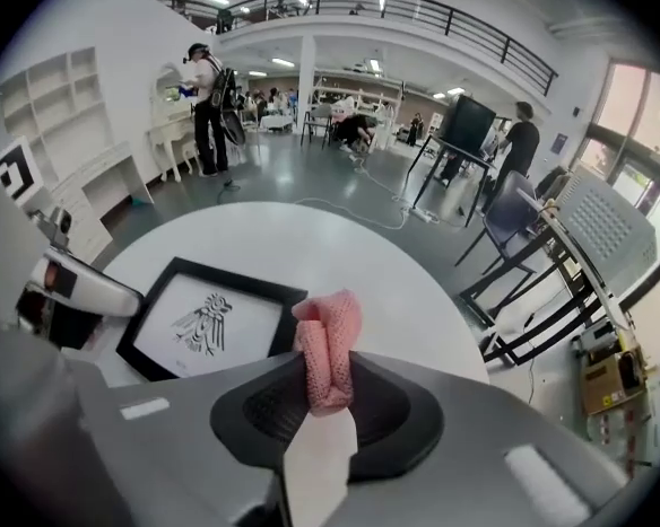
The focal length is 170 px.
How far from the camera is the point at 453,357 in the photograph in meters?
0.132

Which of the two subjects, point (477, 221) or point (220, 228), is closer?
point (220, 228)

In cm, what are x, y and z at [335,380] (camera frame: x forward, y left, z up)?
(7.7, -0.3, -6.0)

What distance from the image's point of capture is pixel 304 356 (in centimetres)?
8.1

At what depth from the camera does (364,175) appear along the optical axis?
2.116 meters

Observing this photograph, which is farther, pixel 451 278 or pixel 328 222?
pixel 451 278

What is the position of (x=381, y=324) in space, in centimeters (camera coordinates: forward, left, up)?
(14.8, -4.7, -5.6)

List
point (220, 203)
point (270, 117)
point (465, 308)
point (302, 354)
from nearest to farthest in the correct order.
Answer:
point (302, 354) < point (465, 308) < point (220, 203) < point (270, 117)

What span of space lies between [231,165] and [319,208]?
5.516 ft

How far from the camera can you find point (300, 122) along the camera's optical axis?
10.731ft

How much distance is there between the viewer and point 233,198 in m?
1.480

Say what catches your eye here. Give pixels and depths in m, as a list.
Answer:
- pink cloth (327, 352): 0.079 m
- worktop (341, 254): 0.197 m

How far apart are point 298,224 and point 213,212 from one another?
5.31 inches

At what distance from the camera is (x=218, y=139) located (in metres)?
1.594

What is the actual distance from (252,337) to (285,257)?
0.091m

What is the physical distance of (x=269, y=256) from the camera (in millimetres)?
183

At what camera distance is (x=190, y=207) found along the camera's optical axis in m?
1.350
